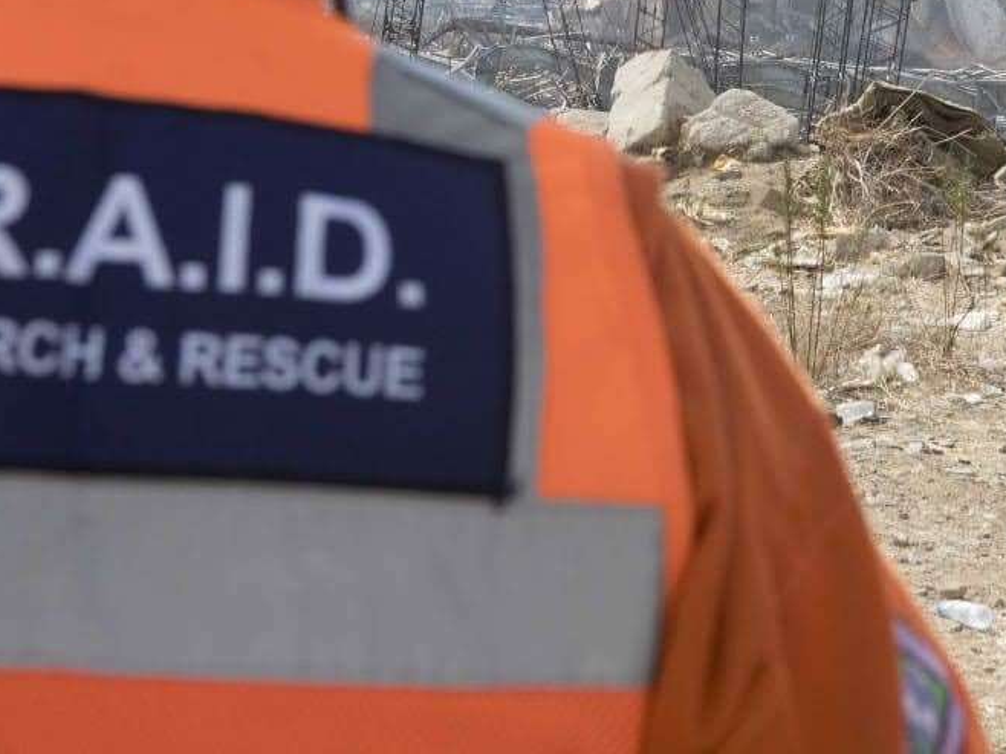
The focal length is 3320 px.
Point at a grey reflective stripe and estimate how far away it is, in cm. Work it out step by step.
Pixel: (506, 144)
Edges: (410, 57), (534, 484)
Size in the image = sqrt((534 - 410)^2 + (484 - 57)^2) = 445 px
Real size: about 16.2 cm
Depth = focal length * real size / size in the image = 3320 * 16.2 / 445 = 120.9 cm
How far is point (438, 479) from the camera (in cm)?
117.1
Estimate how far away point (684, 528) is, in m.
1.20
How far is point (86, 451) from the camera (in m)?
1.14
